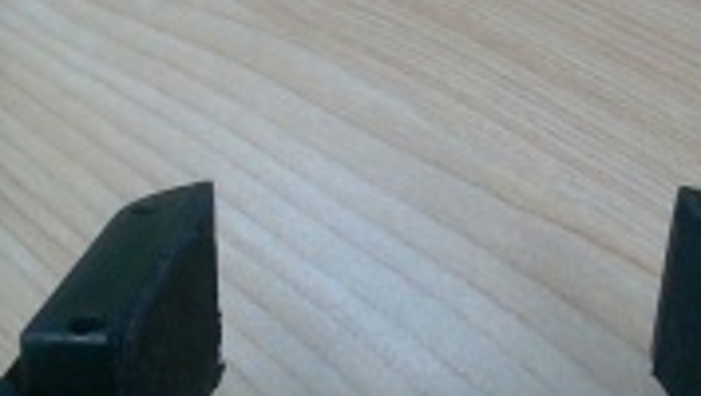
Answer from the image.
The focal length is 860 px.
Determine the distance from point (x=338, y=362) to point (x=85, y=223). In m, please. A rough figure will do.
0.06 m
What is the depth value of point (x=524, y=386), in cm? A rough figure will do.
14 cm
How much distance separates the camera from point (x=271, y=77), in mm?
190 mm
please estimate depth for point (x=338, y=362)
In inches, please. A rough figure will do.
6 in
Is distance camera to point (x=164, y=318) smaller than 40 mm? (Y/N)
N
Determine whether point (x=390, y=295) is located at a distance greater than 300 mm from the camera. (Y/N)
N
